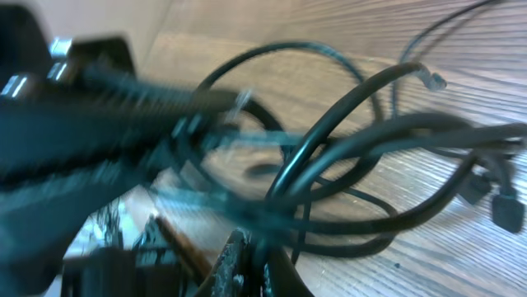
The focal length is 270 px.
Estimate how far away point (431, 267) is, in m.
0.228
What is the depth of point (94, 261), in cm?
29.4
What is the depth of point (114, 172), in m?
0.081
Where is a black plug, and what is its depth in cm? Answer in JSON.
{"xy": [507, 207], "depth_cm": 20.4}
